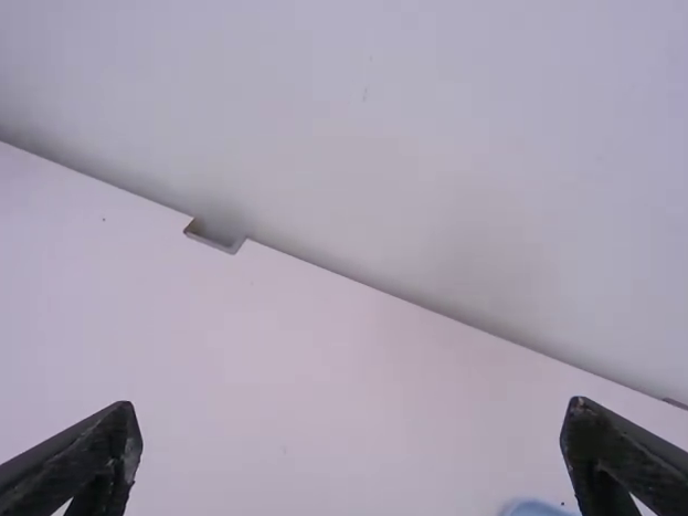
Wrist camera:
depth of point (207, 107)
Use millimetres. 435 mm
Give me the range from the camera to point (298, 367). Use millimetres. 403 mm
Which is closer to the camera if you compare point (585, 103) and point (93, 208)? point (585, 103)
